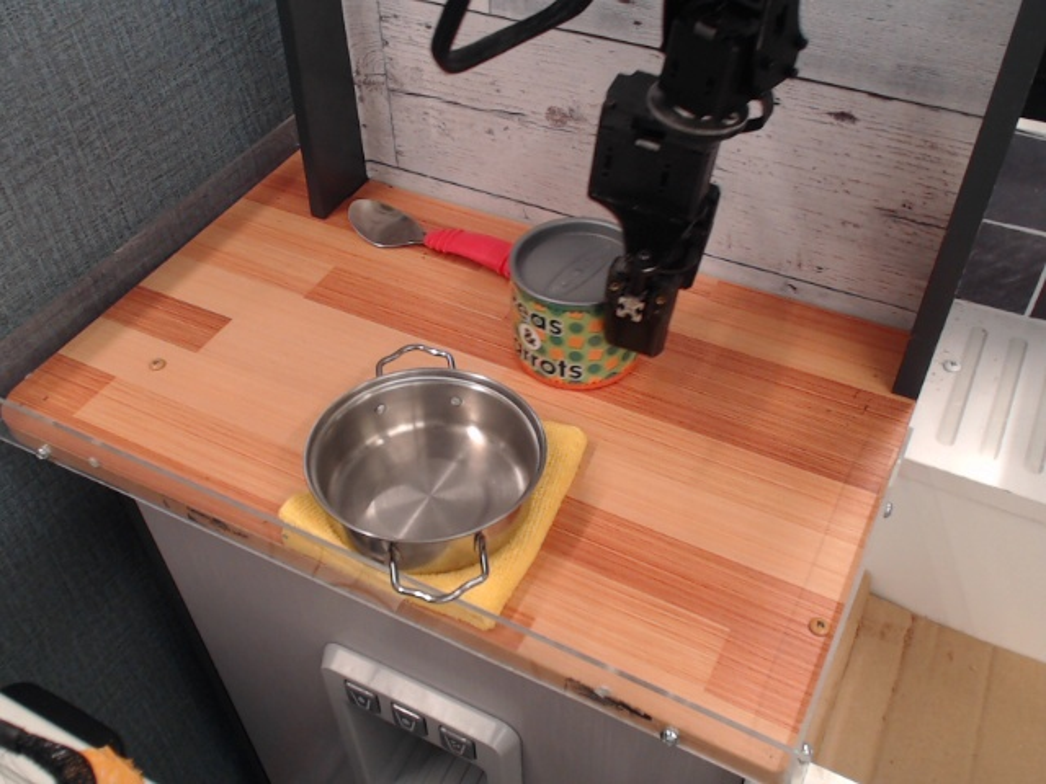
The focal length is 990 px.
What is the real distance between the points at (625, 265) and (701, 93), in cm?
7.4
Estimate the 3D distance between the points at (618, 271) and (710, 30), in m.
0.099
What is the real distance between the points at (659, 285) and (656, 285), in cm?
0.1
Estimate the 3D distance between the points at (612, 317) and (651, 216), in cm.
4.7
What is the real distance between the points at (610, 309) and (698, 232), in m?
0.071
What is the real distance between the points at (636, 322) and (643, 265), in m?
0.049
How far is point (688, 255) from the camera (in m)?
0.471
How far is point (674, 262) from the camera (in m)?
0.477
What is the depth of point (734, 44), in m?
0.353
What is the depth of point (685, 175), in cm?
39.6
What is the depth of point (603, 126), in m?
0.395
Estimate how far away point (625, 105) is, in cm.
38.5
